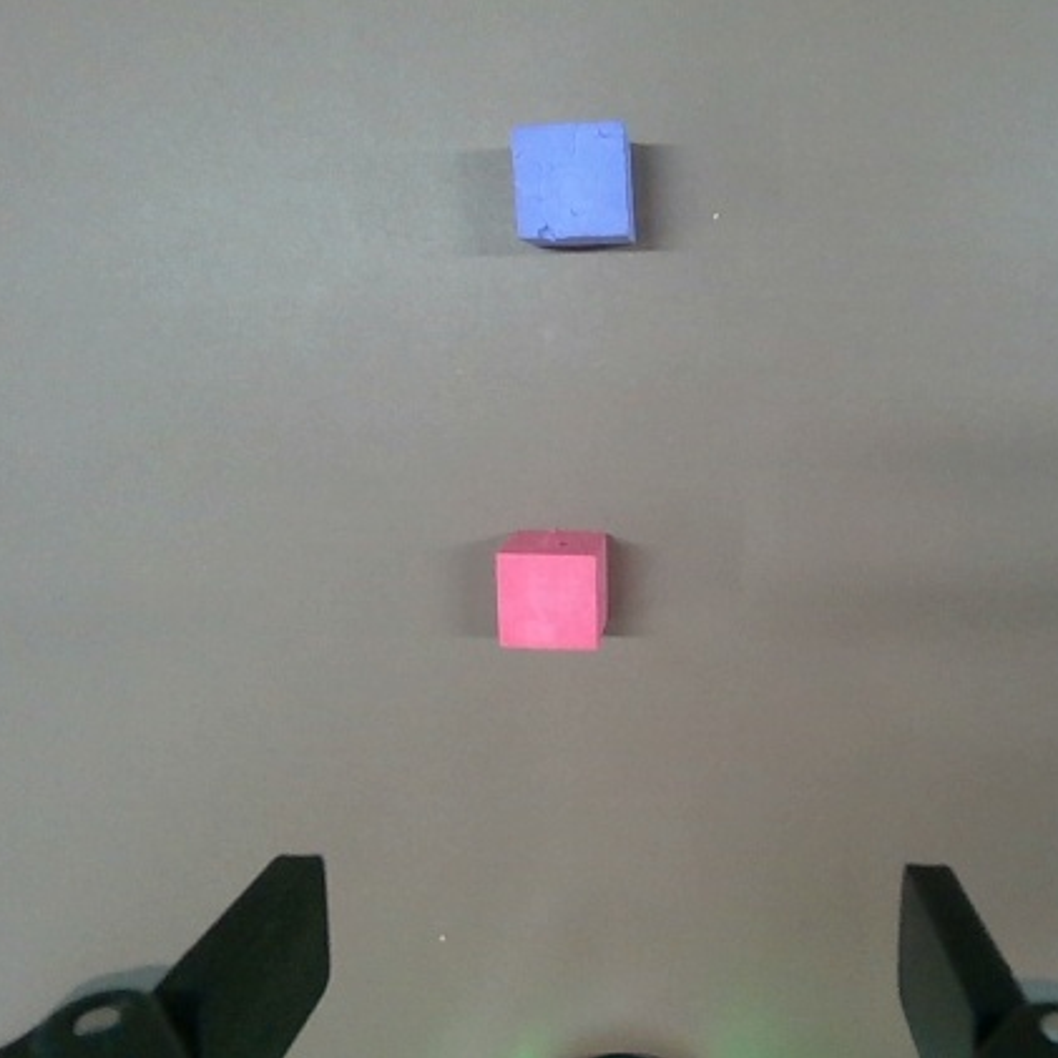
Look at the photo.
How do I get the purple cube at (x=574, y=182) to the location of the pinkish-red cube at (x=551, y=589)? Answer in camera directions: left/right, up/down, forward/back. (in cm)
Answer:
Left by 1.9 centimetres, down by 22.2 centimetres and forward by 5.7 centimetres
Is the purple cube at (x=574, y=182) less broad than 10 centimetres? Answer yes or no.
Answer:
Yes
